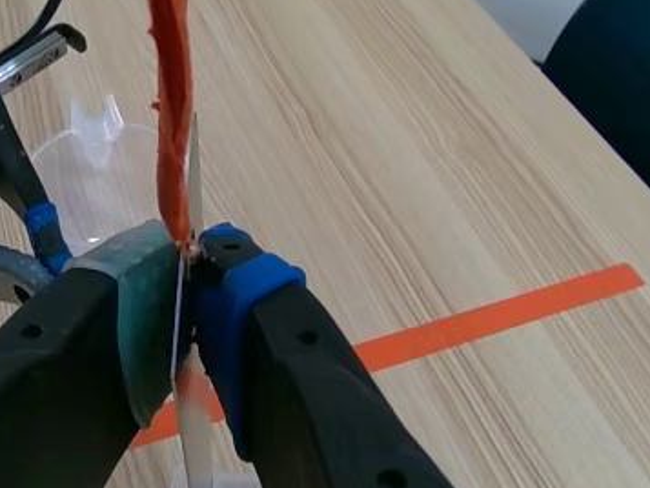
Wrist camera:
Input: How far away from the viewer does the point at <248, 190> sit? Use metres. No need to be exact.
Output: Approximately 0.50 m.
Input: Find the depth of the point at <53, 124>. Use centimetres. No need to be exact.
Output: Approximately 52 cm.
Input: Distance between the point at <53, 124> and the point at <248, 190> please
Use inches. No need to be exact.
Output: Approximately 6 in.
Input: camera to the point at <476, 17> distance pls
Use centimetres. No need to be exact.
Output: Approximately 67 cm.
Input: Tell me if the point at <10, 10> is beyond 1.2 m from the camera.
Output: No.
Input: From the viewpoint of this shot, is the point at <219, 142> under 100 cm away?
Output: Yes.
